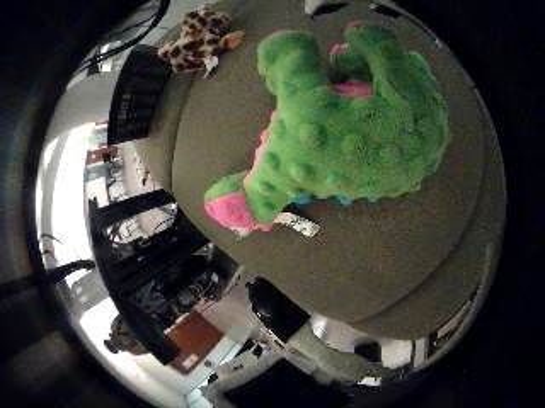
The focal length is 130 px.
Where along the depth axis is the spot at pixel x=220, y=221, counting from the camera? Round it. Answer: I'd say 0.12 m.
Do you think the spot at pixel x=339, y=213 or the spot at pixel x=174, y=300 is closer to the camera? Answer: The spot at pixel x=339, y=213 is closer.
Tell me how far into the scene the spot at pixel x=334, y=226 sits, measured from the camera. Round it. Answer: About 0.14 m from the camera.
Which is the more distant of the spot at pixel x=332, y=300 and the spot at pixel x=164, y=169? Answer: Looks like the spot at pixel x=164, y=169.
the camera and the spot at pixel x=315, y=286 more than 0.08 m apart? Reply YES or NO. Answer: YES.
